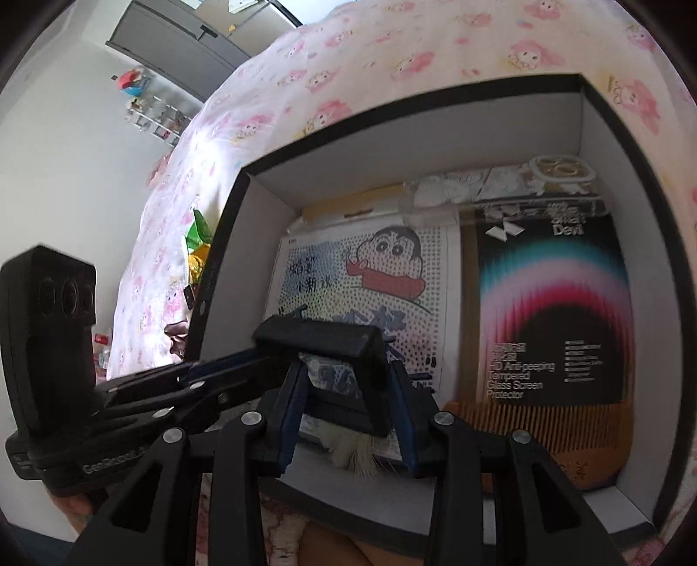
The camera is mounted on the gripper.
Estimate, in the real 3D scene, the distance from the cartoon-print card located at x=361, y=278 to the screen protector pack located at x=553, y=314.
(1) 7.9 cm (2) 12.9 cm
(2) 12.9 cm
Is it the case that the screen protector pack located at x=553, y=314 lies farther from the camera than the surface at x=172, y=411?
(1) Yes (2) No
(1) Yes
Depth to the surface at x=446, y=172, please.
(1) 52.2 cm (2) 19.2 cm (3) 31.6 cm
(2) 19.2 cm
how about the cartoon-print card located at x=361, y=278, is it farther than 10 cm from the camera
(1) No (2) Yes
(2) Yes
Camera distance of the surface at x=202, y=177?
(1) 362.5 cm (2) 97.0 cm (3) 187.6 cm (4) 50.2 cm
(4) 50.2 cm
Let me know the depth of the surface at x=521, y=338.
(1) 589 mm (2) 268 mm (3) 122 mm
(3) 122 mm
